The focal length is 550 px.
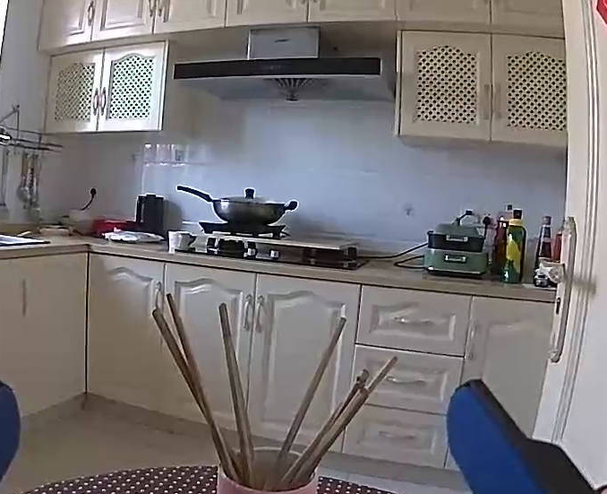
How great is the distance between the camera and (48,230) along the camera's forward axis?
2.529 m

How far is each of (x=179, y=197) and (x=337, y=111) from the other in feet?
2.945

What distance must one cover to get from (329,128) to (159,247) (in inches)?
36.77

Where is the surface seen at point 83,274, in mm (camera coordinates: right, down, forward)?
(-953, 125, 2285)

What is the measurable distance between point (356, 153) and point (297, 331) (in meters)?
0.883

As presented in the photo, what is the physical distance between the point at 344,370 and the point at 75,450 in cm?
106.8

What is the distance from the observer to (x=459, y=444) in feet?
0.377

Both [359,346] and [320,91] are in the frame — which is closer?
[359,346]

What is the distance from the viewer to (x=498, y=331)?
183.4 cm

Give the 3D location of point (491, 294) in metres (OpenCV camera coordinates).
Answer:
(0.651, 0.164, 1.839)

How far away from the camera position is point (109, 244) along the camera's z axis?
2352 mm

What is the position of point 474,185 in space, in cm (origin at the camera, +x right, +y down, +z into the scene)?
(74.9, -26.2, 232.4)

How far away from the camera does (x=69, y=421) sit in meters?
2.140

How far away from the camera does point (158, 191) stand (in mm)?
2765

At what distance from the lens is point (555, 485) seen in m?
0.086

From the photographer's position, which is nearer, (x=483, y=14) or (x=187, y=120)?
(x=483, y=14)

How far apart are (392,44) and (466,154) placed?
0.569m

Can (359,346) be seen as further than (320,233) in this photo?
No

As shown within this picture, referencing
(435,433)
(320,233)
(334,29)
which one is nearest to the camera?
(435,433)

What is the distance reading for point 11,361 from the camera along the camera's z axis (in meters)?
1.861

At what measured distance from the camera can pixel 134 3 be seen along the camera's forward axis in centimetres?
236.5

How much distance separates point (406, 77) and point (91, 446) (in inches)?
75.47

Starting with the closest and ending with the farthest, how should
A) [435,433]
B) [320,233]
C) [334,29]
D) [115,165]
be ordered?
[435,433] → [334,29] → [320,233] → [115,165]
